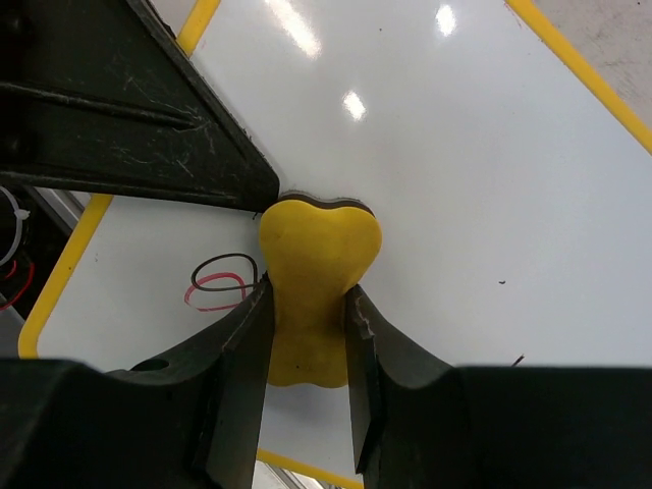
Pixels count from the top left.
> Depth to the yellow bone-shaped eraser, please.
13.3 cm.
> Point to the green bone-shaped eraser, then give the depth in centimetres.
The camera can't see the green bone-shaped eraser from here.
> Guess how far the spot at 472,51 is from the lens.
13.5 cm.
